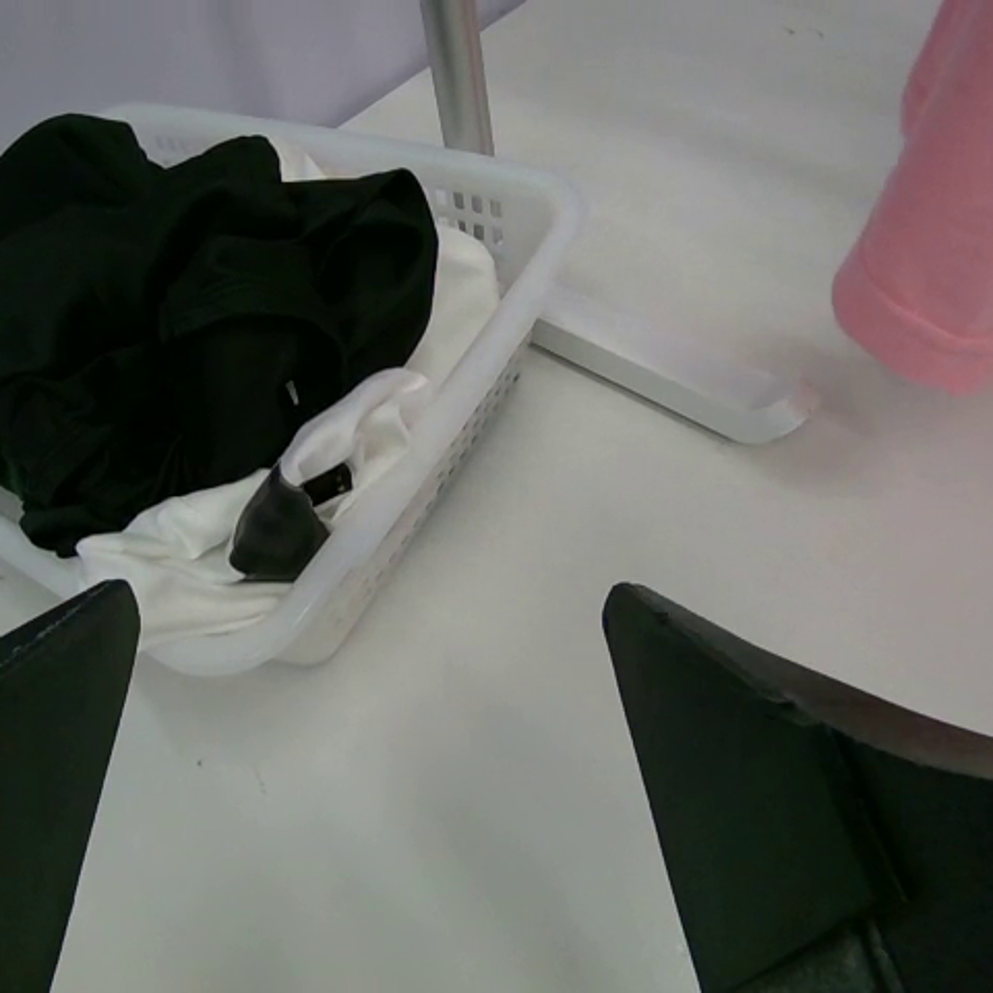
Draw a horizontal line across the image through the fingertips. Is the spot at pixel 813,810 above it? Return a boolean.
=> False.
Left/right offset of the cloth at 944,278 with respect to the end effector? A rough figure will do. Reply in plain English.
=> Estimate: 17 centimetres to the right.
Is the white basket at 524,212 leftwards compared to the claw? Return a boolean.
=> false
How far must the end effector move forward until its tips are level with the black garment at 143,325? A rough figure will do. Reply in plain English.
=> Around 16 centimetres forward.
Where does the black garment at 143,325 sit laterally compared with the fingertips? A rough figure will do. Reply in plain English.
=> 9 centimetres to the left, roughly.
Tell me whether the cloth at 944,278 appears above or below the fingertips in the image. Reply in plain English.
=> The cloth at 944,278 appears above the fingertips in the image.
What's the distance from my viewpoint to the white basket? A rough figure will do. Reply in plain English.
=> 36 centimetres or so.
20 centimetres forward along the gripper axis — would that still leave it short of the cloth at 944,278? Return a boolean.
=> false
